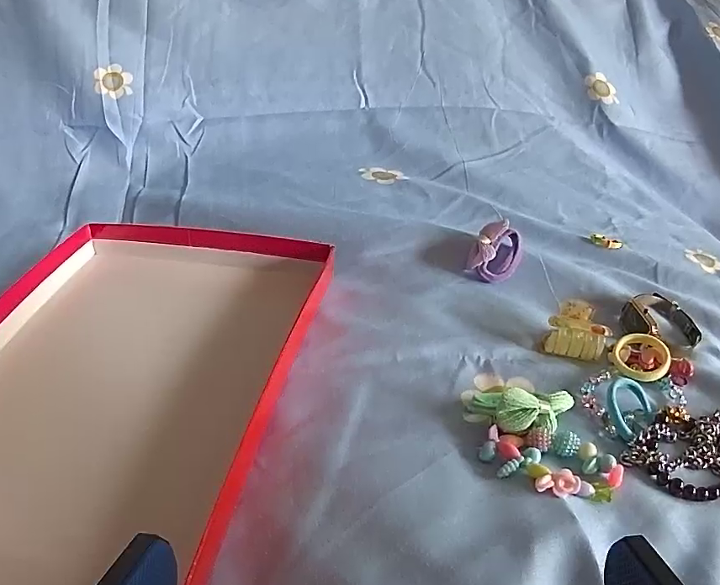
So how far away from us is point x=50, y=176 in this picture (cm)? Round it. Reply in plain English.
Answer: Along the camera's viewing axis, point x=50, y=176 is 49 cm out.
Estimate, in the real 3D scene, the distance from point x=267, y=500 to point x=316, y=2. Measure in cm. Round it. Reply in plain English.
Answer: The distance of point x=267, y=500 from point x=316, y=2 is about 57 cm.
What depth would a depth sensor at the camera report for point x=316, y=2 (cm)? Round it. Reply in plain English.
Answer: The distance from the camera to point x=316, y=2 is 56 cm.
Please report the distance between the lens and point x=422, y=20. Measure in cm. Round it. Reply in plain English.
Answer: The camera sees point x=422, y=20 at a depth of 58 cm.
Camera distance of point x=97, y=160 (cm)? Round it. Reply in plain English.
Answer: Point x=97, y=160 sits 51 cm from the camera.
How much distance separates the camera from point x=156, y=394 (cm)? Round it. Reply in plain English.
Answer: As far as I can tell, point x=156, y=394 is 26 cm from the camera.
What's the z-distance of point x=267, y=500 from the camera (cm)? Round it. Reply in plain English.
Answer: From the viewpoint of this photo, point x=267, y=500 is 21 cm away.
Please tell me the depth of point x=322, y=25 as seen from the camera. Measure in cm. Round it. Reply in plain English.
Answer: The distance between the camera and point x=322, y=25 comes out to 57 cm.
